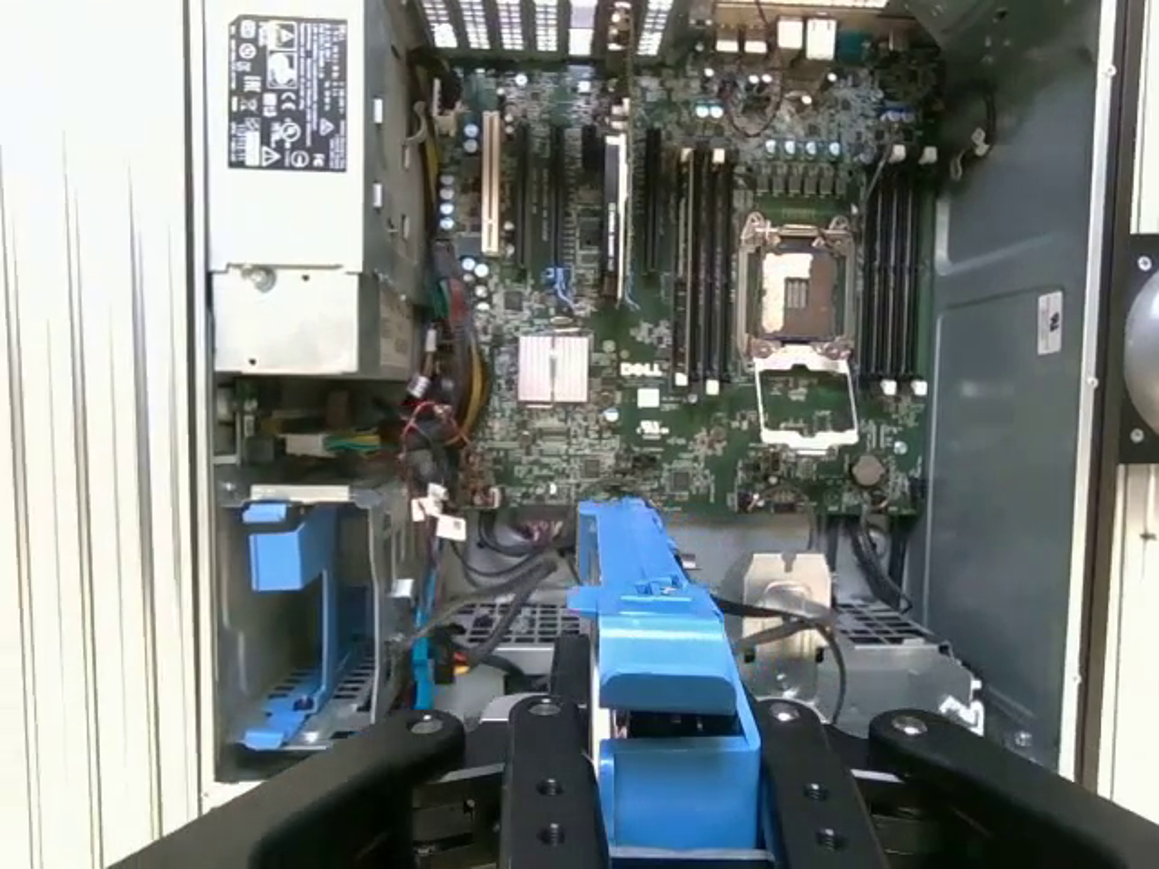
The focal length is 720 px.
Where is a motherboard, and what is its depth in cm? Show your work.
Position in the image: (694, 248)
Opposite edges: (686, 56), (690, 512)
Span in the image = sqrt((690 - 686)**2 + (512 - 56)**2) = 456 px
Actual span ~ 29.5 cm
Distance from the camera = focal length * actual span / span in the image = 720 * 29.5 / 456 = 46.6 cm
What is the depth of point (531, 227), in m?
0.460
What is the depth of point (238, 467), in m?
0.333
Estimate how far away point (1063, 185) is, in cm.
35.2
